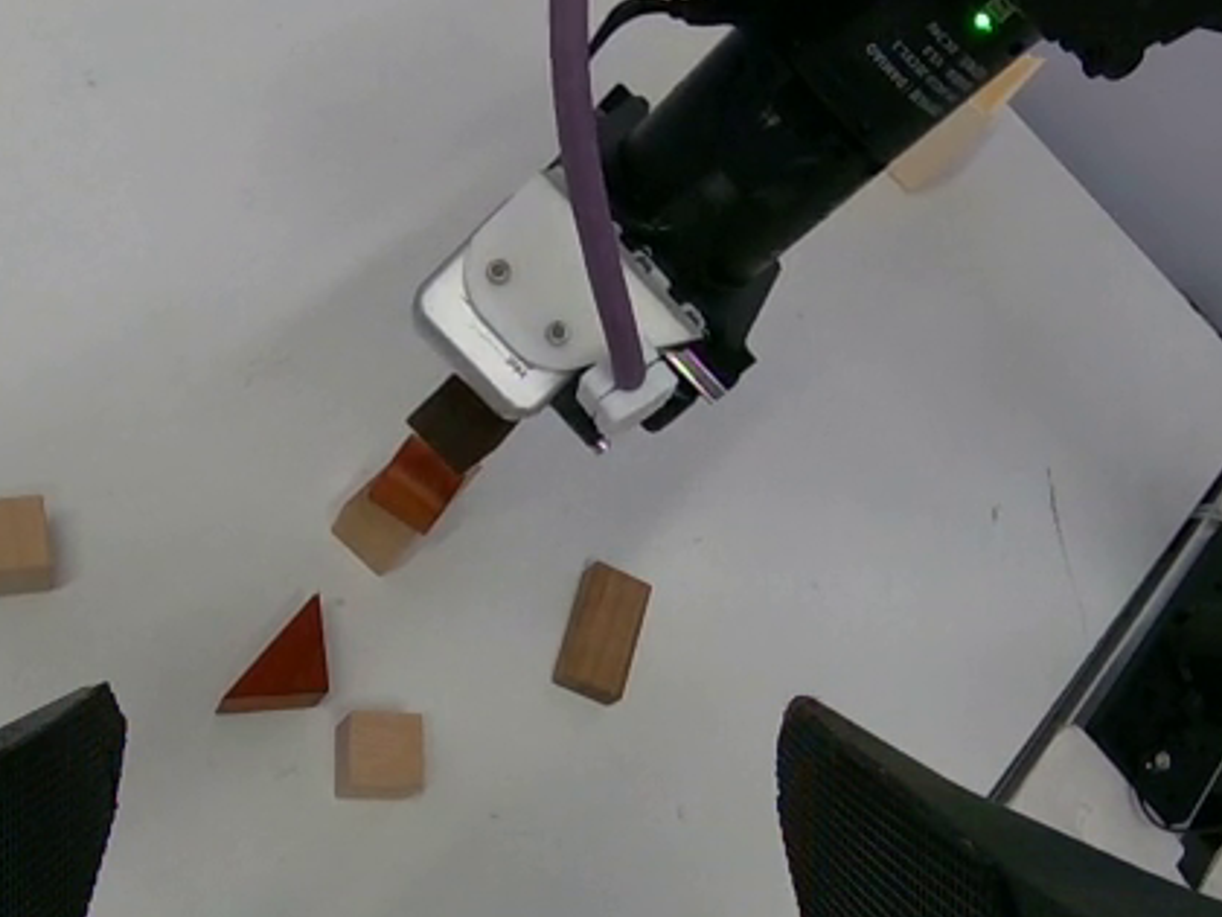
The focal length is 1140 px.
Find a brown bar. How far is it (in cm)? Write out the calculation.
Pixel: (600, 633)
Opposite edges: (584, 695), (619, 572)
Apparent size = √((619 - 584)² + (695 - 572)²) = 128 px
True size ≈ 6.1 cm
Distance from the camera = focal length · true size / apparent size = 1140 · 6.1 / 128 = 54.3 cm
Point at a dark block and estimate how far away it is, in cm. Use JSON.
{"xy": [446, 417], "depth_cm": 41.5}
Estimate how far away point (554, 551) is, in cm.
53.8
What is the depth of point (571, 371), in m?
0.268
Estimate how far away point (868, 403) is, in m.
0.634
